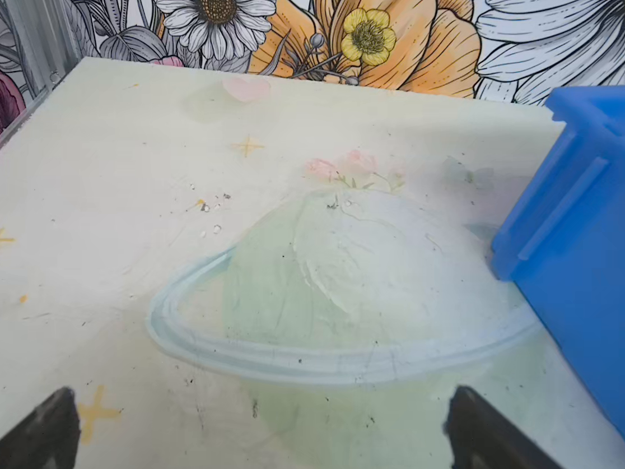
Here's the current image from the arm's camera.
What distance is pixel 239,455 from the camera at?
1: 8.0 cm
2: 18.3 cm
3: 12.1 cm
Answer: 2
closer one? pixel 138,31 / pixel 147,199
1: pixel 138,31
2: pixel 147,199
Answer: 2
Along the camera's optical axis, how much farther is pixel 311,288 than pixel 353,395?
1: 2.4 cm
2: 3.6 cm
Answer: 2
